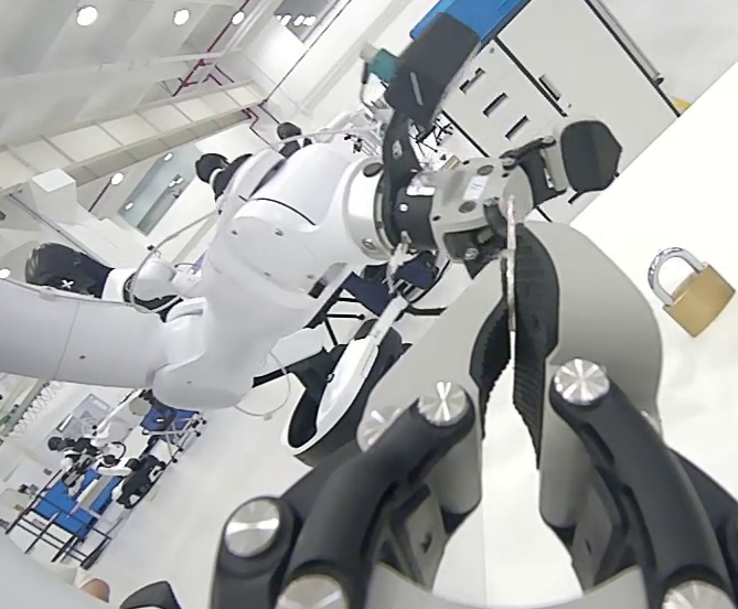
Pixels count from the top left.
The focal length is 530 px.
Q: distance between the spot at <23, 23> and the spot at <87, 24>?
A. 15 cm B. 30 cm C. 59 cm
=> C
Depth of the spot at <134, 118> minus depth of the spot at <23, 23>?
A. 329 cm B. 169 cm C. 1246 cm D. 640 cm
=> B
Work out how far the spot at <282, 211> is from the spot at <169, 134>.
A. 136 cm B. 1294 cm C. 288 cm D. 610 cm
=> D
